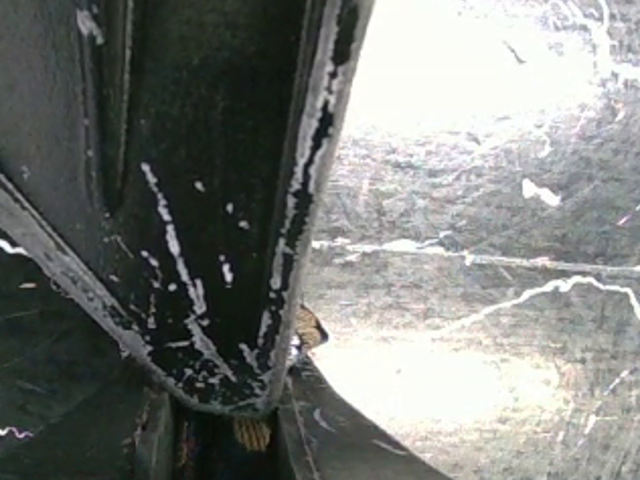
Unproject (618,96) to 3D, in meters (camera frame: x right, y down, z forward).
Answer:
(0.058, -0.028, 0.160)

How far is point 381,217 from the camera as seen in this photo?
155 mm

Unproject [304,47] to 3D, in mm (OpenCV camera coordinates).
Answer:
(-2, -19, 77)

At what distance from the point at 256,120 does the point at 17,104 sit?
26mm

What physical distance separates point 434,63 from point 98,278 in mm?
84

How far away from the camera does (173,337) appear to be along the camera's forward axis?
99 mm

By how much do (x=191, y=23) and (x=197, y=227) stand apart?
2.5 cm

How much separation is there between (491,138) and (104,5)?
3.85 inches

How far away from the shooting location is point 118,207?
0.089m

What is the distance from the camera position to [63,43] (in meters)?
0.078

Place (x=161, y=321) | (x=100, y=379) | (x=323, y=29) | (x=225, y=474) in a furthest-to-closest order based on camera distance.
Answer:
(x=100, y=379), (x=225, y=474), (x=161, y=321), (x=323, y=29)

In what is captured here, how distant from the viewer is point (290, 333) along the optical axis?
10.2 cm

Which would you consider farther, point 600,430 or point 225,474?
point 600,430

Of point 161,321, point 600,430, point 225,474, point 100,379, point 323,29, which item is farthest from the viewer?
point 600,430

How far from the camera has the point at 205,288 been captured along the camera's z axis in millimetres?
94

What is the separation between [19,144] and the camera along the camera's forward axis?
85 mm

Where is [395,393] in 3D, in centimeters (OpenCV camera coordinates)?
(1.5, 3.1, 16.2)

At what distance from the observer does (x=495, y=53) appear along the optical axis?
0.154 metres

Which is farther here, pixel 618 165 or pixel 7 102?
pixel 618 165

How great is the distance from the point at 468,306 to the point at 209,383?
0.073m

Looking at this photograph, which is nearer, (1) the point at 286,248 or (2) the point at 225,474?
(1) the point at 286,248

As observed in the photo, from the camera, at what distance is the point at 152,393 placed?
4.10 inches
